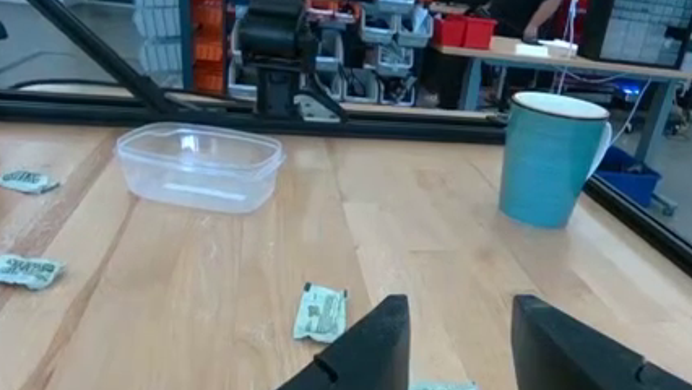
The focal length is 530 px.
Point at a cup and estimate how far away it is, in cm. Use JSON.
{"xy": [557, 132], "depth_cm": 48.6}
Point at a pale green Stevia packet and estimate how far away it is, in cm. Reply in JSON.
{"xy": [17, 270], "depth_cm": 35.6}
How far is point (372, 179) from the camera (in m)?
0.60
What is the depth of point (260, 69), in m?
0.67
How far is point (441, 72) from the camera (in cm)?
245.1
